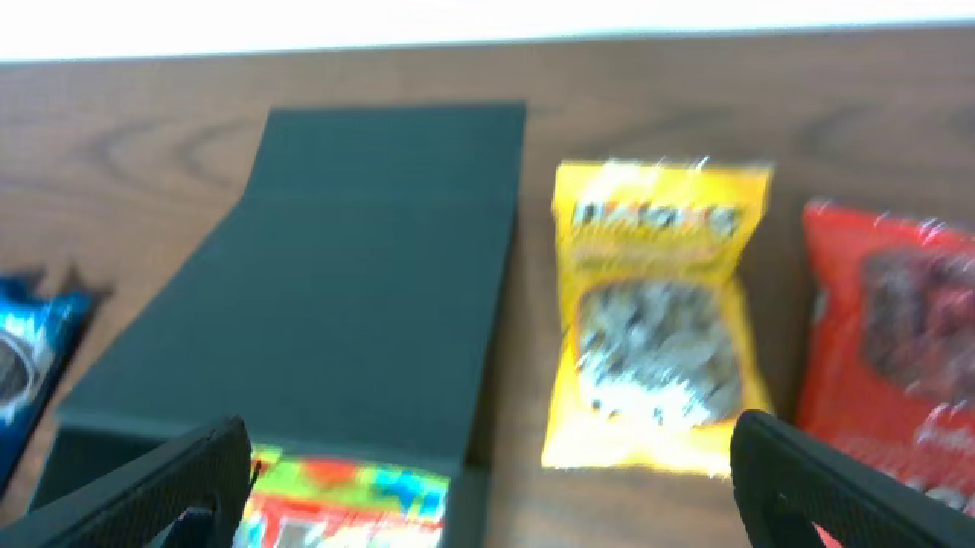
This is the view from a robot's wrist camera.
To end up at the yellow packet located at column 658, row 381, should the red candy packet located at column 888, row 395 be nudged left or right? Left
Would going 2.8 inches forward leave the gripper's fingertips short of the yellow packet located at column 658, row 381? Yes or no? Yes
